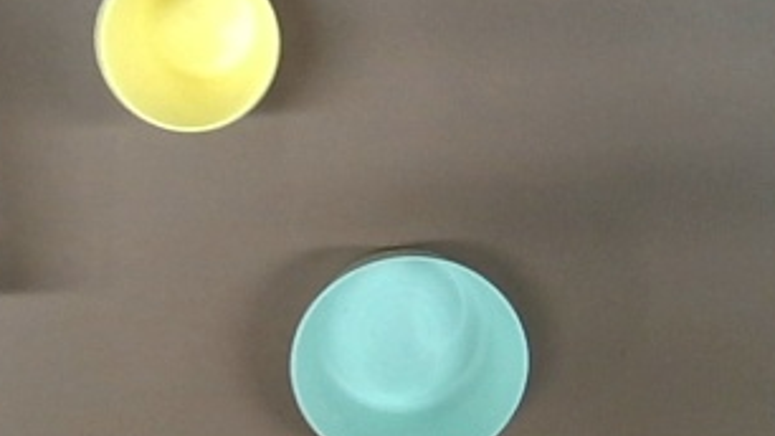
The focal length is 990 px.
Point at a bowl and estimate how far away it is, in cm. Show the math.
Location: (406, 363)
Opposite edges: (289, 363), (530, 363)
Apparent size = 530 - 289 = 241 px
True size ≈ 12.6 cm
Distance = focal length × true size / apparent size = 990 × 12.6 / 241 = 51.8 cm
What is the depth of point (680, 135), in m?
0.512
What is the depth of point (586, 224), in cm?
52.5
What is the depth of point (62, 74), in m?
0.502
